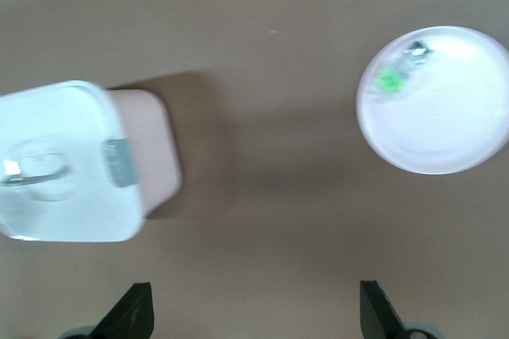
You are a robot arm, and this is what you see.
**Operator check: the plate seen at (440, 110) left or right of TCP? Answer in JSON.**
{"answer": "right"}

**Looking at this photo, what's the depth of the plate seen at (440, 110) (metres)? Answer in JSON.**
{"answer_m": 0.451}

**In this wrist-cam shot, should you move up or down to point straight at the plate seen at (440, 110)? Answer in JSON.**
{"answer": "up"}

